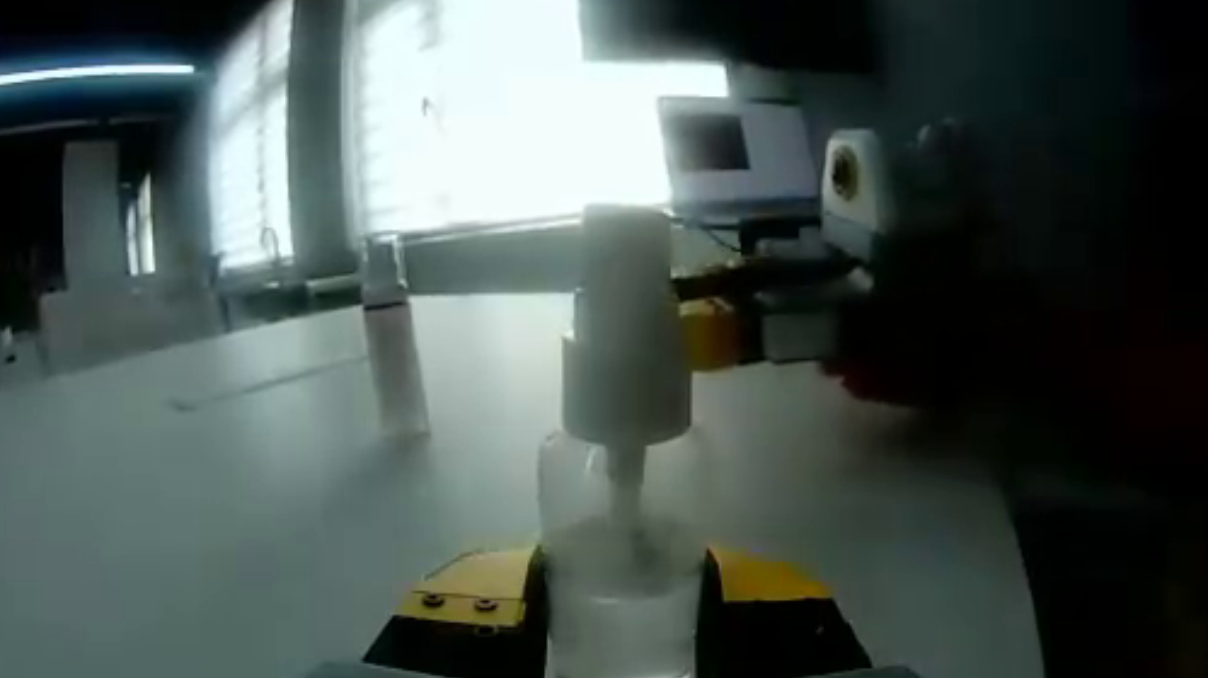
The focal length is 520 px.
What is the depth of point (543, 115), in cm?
149.3
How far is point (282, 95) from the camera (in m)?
2.304
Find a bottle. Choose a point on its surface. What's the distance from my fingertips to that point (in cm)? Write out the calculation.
Where the fingertips would meet: pixel (588, 531), depth ≈ 12.4 cm
Bottle: pixel (620, 480), depth ≈ 8.3 cm
Forward = object depth - fingertip depth = 8.3 - 12.4 = -4.1 cm
Right of the fingertips ≈ 0.6 cm
Down from the fingertips ≈ -2.6 cm
Total distance = √(forward² + right² + down²) = √((-4.1)² + 0.6² + (-2.6)²) = 4.9 cm
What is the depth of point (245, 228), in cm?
269.2
